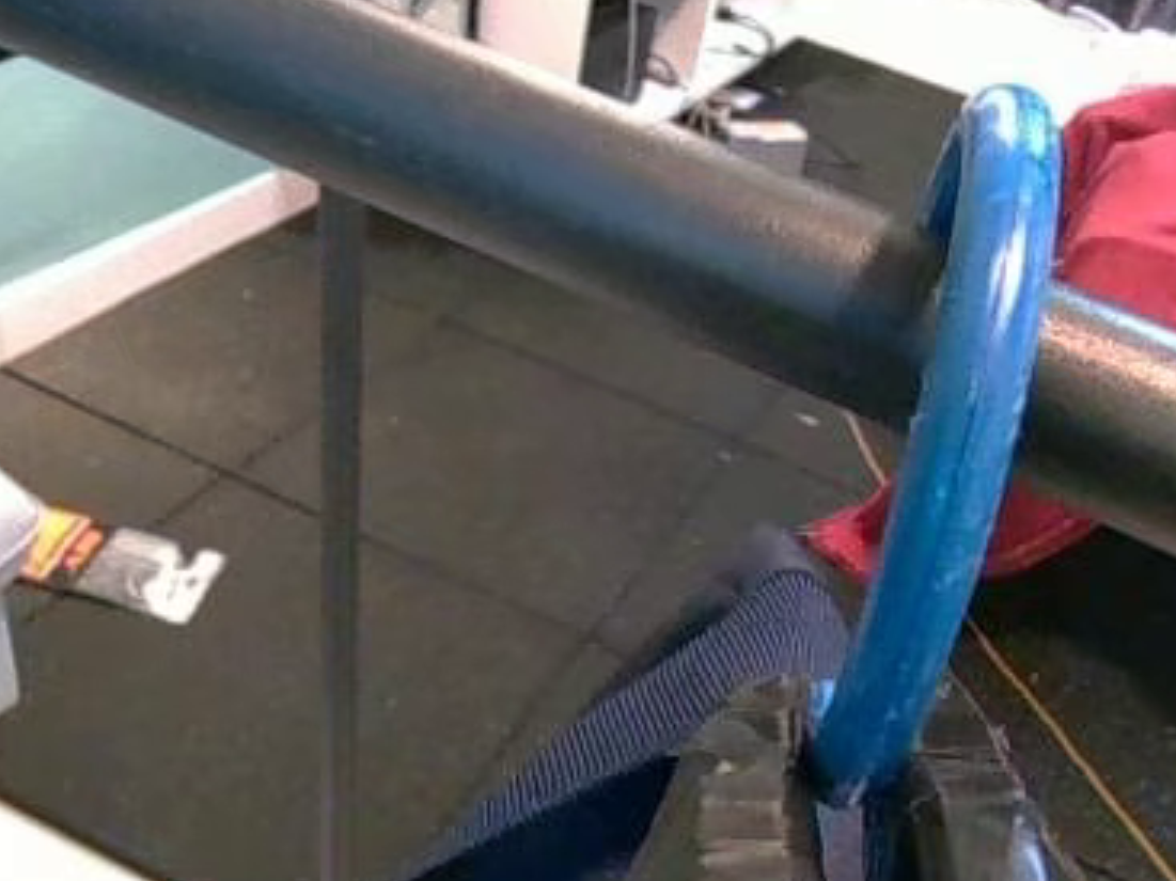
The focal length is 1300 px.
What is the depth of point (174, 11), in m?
0.13
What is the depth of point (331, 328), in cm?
51.2
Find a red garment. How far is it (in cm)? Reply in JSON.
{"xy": [1167, 168], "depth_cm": 135.4}
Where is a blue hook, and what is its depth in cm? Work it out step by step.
Pixel: (988, 203)
Edges: (875, 784), (1019, 87)
Size in the image = √((1019 - 875)² + (784 - 87)²) = 712 px
Real size ≈ 4.9 cm
Distance from the camera = focal length · real size / size in the image = 1300 · 4.9 / 712 = 8.9 cm
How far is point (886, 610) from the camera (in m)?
0.08
